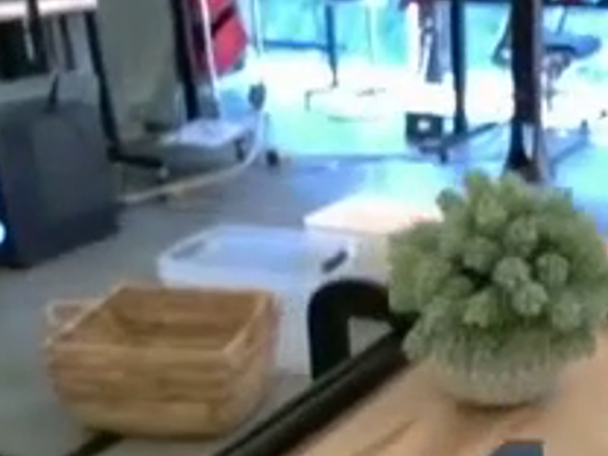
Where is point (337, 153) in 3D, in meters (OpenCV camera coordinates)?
(0.177, -0.348, 4.641)

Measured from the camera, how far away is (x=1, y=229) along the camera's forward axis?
137.16 inches

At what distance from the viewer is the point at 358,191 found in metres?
4.11

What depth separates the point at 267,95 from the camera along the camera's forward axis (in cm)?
518.5

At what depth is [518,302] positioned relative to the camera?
53.1 cm

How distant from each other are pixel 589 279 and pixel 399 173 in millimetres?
3737

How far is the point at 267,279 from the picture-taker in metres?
2.58

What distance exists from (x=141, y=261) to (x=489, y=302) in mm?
3014

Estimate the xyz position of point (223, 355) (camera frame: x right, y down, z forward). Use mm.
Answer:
(-166, 282, 2180)

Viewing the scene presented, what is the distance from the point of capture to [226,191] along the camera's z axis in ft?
13.99

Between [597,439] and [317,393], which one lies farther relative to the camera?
[317,393]

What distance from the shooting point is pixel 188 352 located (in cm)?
221.6

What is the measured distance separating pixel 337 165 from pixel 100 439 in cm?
236.8

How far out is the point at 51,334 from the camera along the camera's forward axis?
239.3cm

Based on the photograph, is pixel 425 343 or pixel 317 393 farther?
pixel 317 393

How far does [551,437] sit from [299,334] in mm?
1945

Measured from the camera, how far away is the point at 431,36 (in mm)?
4725

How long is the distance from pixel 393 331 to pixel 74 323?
1.86 metres

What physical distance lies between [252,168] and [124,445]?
2389mm

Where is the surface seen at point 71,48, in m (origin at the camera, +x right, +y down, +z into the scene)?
(-0.840, -0.672, 4.051)
